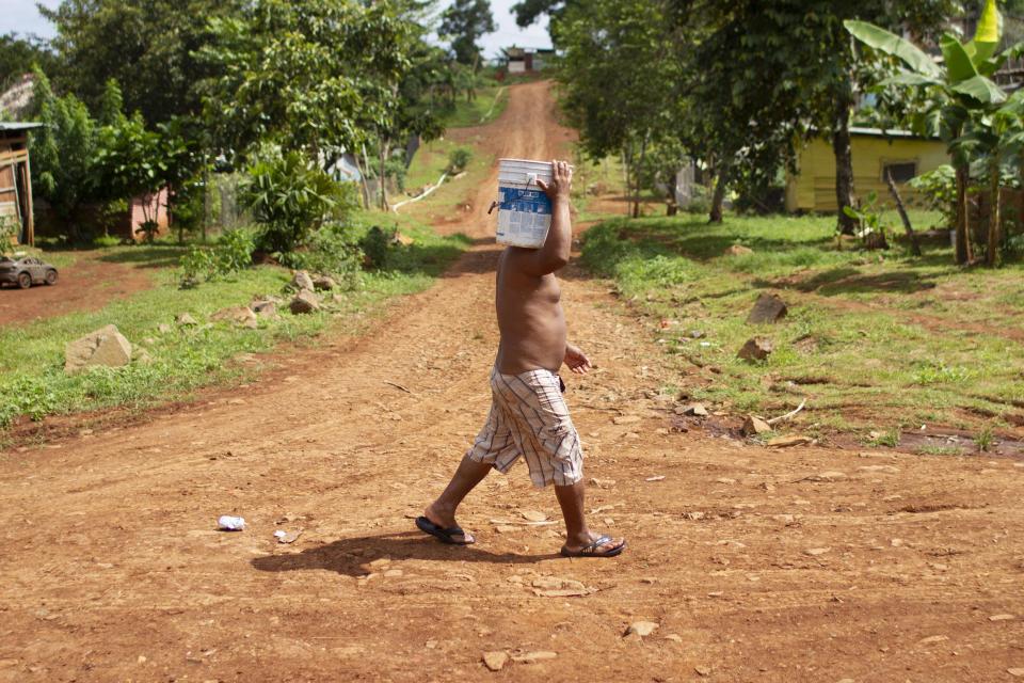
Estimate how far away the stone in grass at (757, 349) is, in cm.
912.5
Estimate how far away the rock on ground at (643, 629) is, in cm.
364.5
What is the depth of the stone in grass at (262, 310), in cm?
1180.1
